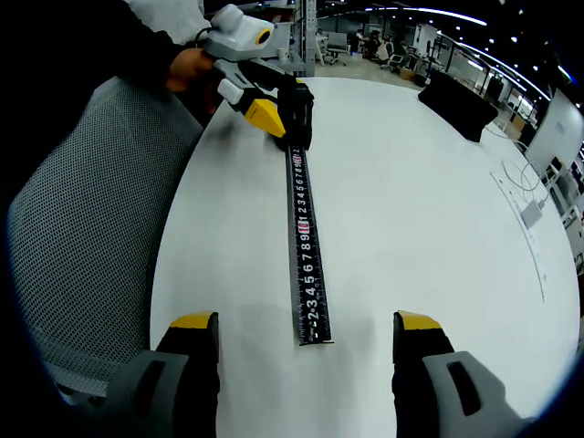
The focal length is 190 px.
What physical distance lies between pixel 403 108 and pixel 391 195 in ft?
1.079

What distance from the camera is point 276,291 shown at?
0.157m

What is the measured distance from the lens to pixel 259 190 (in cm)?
21.7

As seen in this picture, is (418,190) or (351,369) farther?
(418,190)

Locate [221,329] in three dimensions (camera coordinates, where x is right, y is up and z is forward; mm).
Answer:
(-67, -90, 137)

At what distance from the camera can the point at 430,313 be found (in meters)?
0.137

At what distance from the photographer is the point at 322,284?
0.147 metres

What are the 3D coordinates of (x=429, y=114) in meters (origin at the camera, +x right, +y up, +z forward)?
(0.339, 0.288, 0.363)

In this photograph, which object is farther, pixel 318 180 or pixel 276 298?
pixel 318 180

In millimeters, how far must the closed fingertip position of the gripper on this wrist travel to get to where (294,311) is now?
25

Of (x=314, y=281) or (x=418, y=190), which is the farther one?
(x=418, y=190)

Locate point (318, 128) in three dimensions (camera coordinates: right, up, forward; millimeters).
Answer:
(31, 157, 288)

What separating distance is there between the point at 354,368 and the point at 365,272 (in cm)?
8.6

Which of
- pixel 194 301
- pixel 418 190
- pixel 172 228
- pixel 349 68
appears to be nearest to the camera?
pixel 194 301

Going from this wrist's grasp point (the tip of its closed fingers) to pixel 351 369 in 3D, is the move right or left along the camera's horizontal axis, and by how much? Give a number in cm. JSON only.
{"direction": "right", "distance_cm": 3.7}

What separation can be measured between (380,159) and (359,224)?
119mm

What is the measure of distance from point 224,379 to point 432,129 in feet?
1.738

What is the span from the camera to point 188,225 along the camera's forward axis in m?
0.194

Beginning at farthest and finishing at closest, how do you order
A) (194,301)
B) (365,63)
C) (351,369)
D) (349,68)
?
(365,63) → (349,68) → (194,301) → (351,369)

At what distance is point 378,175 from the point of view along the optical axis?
0.746 feet

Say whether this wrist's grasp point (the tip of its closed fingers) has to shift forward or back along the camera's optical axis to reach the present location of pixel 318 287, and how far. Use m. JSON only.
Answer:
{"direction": "forward", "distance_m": 0.020}

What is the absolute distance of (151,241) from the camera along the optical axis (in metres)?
0.204

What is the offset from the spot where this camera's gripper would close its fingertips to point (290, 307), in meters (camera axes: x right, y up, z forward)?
(-0.012, -0.007, 0.023)

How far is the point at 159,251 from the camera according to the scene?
177 mm

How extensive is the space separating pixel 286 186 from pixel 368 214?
97mm

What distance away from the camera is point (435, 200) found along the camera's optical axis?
0.207 meters

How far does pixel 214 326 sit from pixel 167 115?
346 mm
